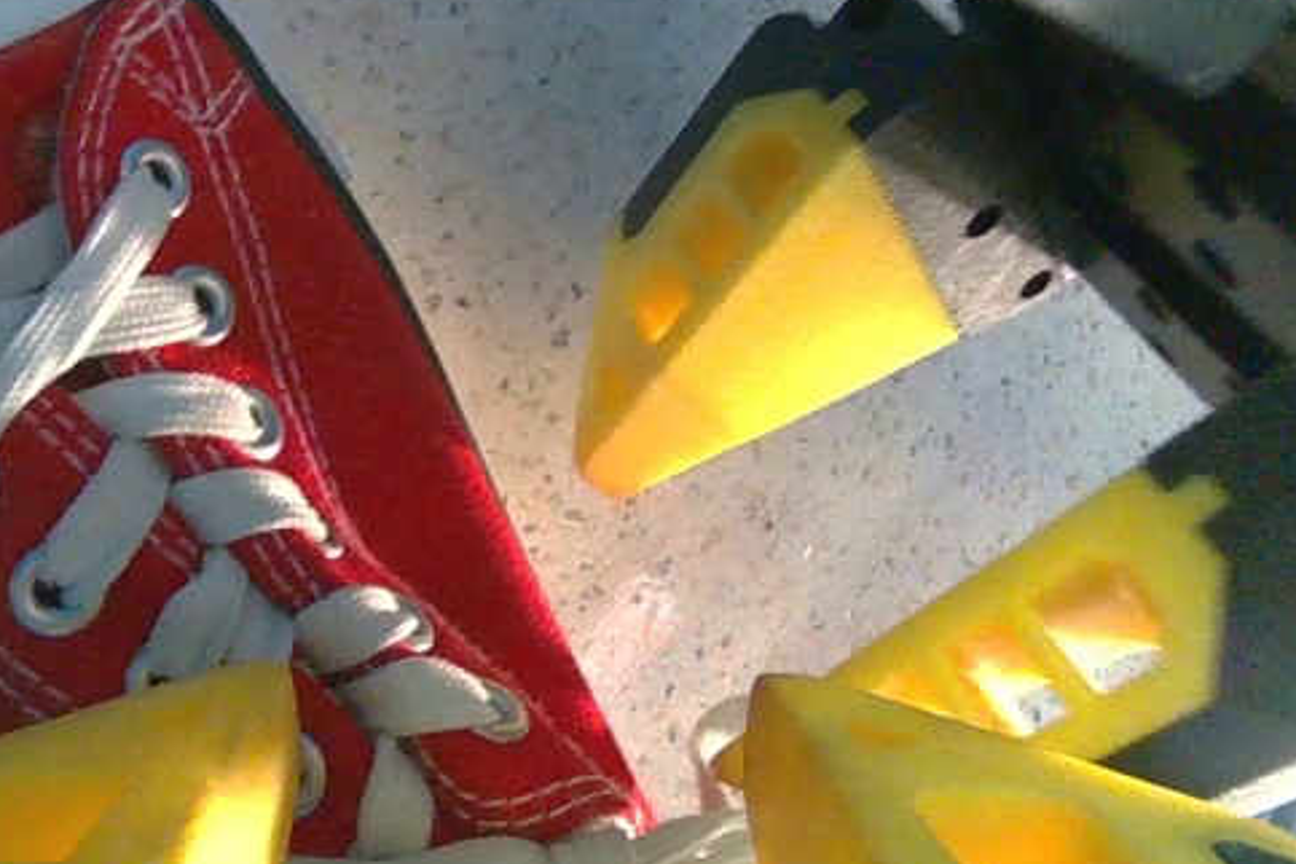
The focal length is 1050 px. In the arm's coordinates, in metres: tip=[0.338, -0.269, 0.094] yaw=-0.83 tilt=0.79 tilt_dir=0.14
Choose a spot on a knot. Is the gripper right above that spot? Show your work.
Knot: pixel (594, 862)
Where the gripper would land: (419, 689)
Offset right in the picture ≈ 0.017 m
Offset up in the picture ≈ -0.018 m
Picture right, in the arm's axes = (cos(yaw), sin(yaw)) = (cos(-0.83), sin(-0.83)) = (0.675, -0.738)
Picture up, in the arm's axes = (-sin(yaw), cos(yaw)) = (0.738, 0.675)
Move = offset right * picture right + offset up * picture up = 0.017 * (0.675, -0.738) + (-0.018) * (0.738, 0.675) = (-0.002, -0.025) m
New position = tip + move = (0.338, -0.269) + (-0.002, -0.025) = (0.336, -0.294) m
Length of the move = sqrt((-0.002)^2 + (-0.025)^2) = 0.025 m
Lined up (within 0.02 m)? 0.025 >= 0.02, so no
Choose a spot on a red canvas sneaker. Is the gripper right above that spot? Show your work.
Red canvas sneaker: pixel (52, 401)
Where the gripper would land: (419, 689)
Offset right in the picture ≈ -0.037 m
Offset up in the picture ≈ 0.031 m
Picture right, in the arm's axes = (cos(yaw), sin(yaw)) = (cos(-0.83), sin(-0.83)) = (0.675, -0.738)
Picture up, in the arm's axes = (-sin(yaw), cos(yaw)) = (0.738, 0.675)
Move = offset right * picture right + offset up * picture up = -0.037 * (0.675, -0.738) + 0.031 * (0.738, 0.675) = (-0.002, 0.048) m
New position = tip + move = (0.338, -0.269) + (-0.002, 0.048) = (0.336, -0.221) m
Length of the move = sqrt((-0.002)^2 + 0.048^2) = 0.048 m
Lined up (within 0.02 m)? 0.048 >= 0.02, so no
